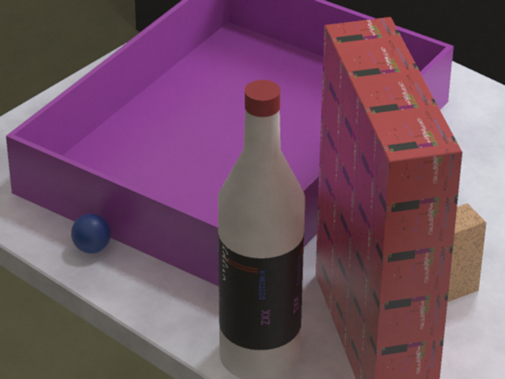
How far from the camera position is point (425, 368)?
1.532 m

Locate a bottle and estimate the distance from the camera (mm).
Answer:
(260, 248), 1497 mm

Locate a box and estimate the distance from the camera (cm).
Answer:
[384,204], 140.9 cm

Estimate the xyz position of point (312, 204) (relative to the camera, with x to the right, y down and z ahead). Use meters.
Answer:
(0.060, 0.015, 1.728)

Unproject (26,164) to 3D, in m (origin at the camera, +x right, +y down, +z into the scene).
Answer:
(-0.231, -0.025, 1.773)

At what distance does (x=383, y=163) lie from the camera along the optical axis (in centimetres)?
139.4

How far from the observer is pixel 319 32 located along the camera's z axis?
1.993m

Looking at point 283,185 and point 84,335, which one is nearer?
point 283,185

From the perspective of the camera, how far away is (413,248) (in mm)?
1440

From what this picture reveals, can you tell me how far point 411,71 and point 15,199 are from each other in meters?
0.517

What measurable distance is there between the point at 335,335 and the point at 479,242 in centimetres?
16.3

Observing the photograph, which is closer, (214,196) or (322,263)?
(322,263)

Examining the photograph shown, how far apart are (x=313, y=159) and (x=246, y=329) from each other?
343 millimetres

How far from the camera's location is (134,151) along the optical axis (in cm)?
186.5

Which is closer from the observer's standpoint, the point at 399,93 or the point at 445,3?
the point at 399,93

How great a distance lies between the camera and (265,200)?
4.842ft

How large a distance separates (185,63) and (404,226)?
0.634m

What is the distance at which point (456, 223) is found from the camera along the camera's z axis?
1640mm

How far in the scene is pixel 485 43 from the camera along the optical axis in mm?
2724
